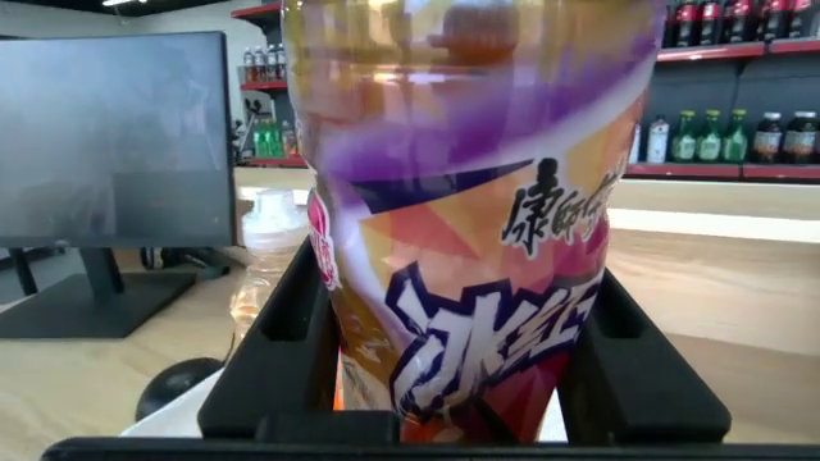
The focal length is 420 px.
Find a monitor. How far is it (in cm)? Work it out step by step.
Position in the image: (114, 135)
Edges: (115, 37), (118, 335)
Size in the image = √((118 - 115)² + (335 - 37)²) = 298 px
Real size ≈ 38.4 cm
Distance from the camera = focal length × real size / size in the image = 420 × 38.4 / 298 = 54.1 cm
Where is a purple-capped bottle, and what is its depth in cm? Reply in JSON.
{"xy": [474, 218], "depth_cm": 6.1}
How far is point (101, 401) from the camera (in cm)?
42.4
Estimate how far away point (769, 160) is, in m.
1.466
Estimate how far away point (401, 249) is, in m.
0.064
